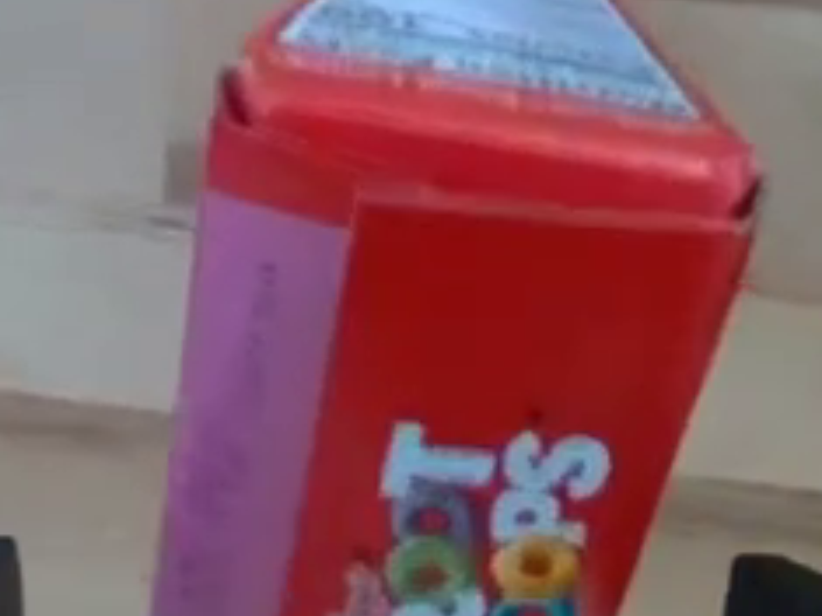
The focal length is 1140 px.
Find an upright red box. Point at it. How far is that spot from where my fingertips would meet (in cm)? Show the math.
Where the fingertips would meet: at (382, 600), depth ≈ 10.9 cm
Upright red box: at (445, 446), depth ≈ 9.2 cm
Forward = object depth - fingertip depth = 9.2 - 10.9 = -1.7 cm
Right of the fingertips ≈ 0.3 cm
Down from the fingertips ≈ -1.5 cm
Distance = sqrt(forward^2 + right^2 + down^2) = sqrt((-1.7)^2 + 0.3^2 + (-1.5)^2) = 2.3 cm
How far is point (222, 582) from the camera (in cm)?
10.3
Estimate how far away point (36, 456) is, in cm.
25.2
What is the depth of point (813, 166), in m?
0.195
